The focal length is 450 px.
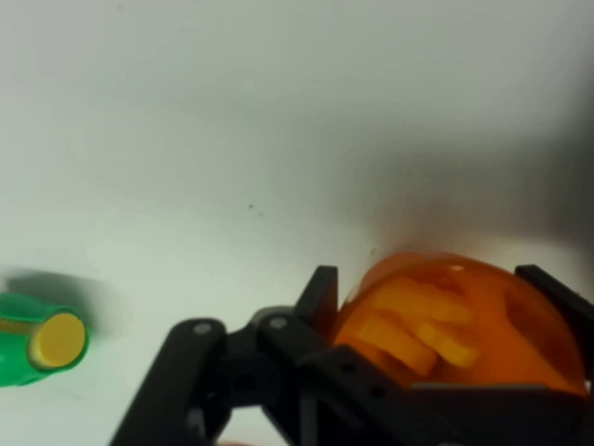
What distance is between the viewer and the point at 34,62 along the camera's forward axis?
0.228 m

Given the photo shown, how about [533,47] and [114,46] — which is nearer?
[533,47]

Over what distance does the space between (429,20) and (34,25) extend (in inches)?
7.11

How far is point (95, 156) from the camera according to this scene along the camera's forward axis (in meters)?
0.230

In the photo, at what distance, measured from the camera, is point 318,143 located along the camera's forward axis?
19.7 centimetres

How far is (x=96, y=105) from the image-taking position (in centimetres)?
22.4

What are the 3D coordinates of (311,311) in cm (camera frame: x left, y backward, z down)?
(-0.4, -12.3, 2.4)

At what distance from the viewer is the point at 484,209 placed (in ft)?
0.603

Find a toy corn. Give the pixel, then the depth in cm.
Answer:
(12, 337), 22.1 cm

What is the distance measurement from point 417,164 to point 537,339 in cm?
8.6

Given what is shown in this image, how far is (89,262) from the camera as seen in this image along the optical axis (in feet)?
0.806

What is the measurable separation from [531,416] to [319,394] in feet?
0.142

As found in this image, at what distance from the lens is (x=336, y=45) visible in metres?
0.186

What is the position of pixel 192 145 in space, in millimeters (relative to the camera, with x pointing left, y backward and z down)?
(48, -214, -36)

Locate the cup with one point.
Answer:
(512,354)

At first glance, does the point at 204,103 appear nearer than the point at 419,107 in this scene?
No

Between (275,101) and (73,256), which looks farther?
(73,256)

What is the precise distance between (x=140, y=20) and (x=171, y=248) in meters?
0.105

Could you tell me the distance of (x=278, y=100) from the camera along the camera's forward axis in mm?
198
